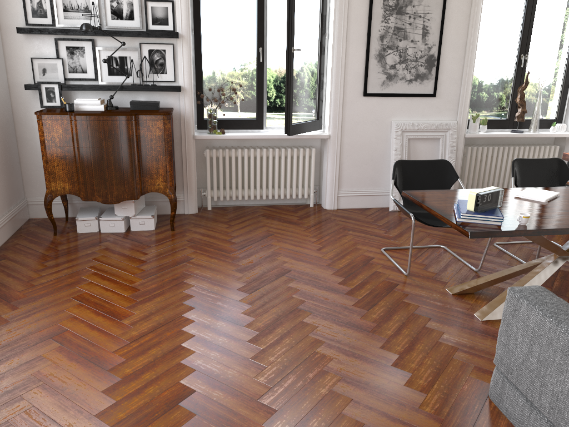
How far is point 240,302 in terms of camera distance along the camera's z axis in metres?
3.62

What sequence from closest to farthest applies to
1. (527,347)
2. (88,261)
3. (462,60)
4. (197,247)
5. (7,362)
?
(527,347), (7,362), (88,261), (197,247), (462,60)

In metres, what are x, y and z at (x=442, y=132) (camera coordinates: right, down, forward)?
(1.89, -1.11, 5.91)

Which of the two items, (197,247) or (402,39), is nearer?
(197,247)

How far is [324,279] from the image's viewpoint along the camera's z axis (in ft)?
13.3

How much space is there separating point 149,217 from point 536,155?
4919 mm

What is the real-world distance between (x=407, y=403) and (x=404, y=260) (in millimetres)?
2037

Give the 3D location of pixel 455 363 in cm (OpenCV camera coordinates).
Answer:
(102, 83, 294)

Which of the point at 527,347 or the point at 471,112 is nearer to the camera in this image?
the point at 527,347

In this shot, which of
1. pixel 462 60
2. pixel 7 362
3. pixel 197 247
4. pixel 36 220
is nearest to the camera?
pixel 7 362

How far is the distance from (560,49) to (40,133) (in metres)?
6.12

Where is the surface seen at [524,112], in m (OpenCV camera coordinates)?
(2.97, -1.38, 6.10)

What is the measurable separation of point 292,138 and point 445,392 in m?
3.79

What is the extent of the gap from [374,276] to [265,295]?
3.21 feet

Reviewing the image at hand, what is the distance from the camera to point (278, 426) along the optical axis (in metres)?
2.40

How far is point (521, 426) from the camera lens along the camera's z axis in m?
2.38

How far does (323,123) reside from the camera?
5.94m

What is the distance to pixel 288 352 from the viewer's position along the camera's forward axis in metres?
3.01

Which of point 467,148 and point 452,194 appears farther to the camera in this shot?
point 467,148

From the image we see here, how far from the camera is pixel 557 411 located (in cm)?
213

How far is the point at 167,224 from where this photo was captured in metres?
5.30

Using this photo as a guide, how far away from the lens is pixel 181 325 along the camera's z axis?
329 cm

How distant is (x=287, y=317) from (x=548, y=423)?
1707mm
